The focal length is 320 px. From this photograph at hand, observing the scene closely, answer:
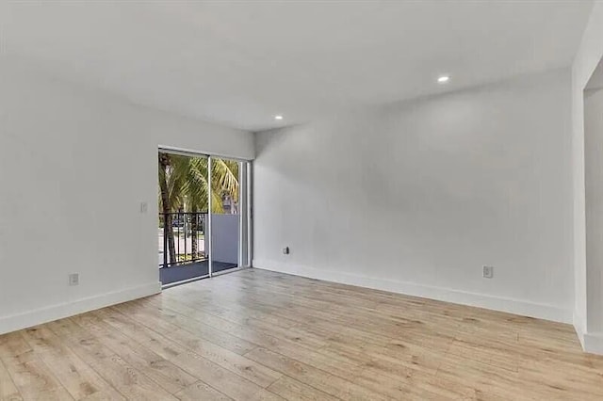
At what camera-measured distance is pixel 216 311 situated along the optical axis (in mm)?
3561

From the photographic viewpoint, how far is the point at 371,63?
2982 mm

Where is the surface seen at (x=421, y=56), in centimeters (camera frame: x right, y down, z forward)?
(106, -128, 282)

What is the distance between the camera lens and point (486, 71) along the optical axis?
3160 mm

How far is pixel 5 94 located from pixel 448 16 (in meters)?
3.92

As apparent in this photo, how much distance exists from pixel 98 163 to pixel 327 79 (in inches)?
110

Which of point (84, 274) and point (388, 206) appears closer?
point (84, 274)

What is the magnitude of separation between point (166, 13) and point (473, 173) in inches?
132

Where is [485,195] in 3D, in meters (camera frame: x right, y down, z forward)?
(2.05, -0.06, 3.54)

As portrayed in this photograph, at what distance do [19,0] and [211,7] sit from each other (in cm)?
120

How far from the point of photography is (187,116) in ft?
15.3

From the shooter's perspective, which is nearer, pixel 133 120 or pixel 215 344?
pixel 215 344

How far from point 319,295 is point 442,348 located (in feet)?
5.80

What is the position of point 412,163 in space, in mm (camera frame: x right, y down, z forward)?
(1405, -472, 4051)

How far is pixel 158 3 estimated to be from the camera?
203 centimetres

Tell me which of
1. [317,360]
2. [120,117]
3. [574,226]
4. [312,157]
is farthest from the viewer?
[312,157]

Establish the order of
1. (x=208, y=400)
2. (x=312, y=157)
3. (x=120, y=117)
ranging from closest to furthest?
1. (x=208, y=400)
2. (x=120, y=117)
3. (x=312, y=157)

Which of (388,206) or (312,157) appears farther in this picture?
(312,157)

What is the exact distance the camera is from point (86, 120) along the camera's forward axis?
3.61 meters

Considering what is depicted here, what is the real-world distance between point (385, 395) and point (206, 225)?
423 cm

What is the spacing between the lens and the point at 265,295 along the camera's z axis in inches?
163

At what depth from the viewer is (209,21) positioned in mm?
2236

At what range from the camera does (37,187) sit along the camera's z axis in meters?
3.22
